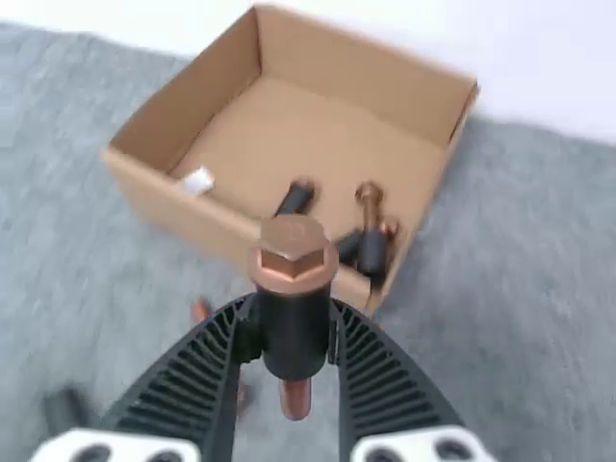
Prompt: What's the additional depth of the spot at pixel <450, 174> compared with the spot at pixel <322, 342>? Roughly is fine. Use a full sentence.
Response: Subtracting the depth of the spot at pixel <322, 342> from that of the spot at pixel <450, 174> gives 24 cm.

Prompt: Now determine: the spot at pixel <179, 82> or the spot at pixel <101, 127>, which is farther from the camera? Use a full sentence.
Response: Of the spot at pixel <179, 82> and the spot at pixel <101, 127>, the more remote from the camera is the spot at pixel <101, 127>.

Prompt: Depth ordering question: the spot at pixel <343, 138> in front of the spot at pixel <159, 311> relative to the camera? Return a boolean.
Response: false

Prompt: Does the spot at pixel <400, 118> lie beyond 50 cm of the camera? Return a boolean.
Response: false

